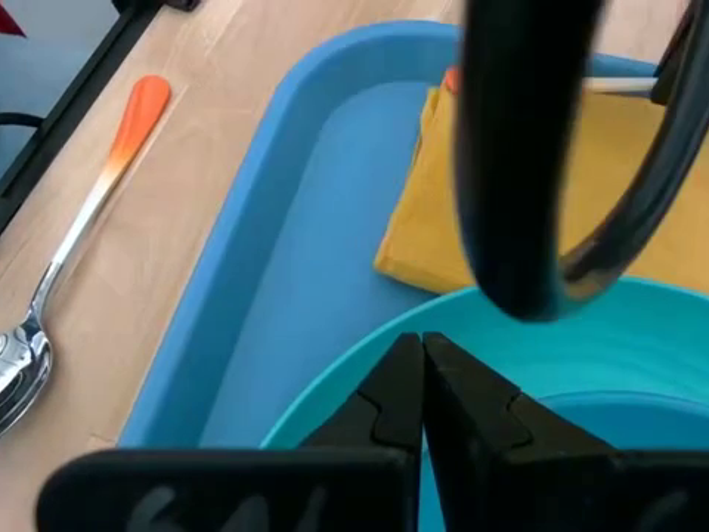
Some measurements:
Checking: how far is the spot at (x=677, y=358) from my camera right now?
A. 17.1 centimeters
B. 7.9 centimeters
A. 17.1 centimeters

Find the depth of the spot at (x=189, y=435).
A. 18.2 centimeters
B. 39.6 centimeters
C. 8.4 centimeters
A. 18.2 centimeters

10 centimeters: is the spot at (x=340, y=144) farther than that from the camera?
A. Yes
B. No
A. Yes

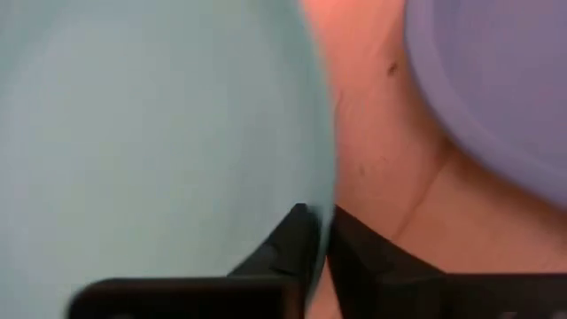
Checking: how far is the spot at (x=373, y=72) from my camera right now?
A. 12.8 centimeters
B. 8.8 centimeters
A. 12.8 centimeters

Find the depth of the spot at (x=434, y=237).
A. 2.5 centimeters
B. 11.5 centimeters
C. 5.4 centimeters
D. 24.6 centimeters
B. 11.5 centimeters

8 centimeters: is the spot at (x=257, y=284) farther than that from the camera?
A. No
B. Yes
A. No

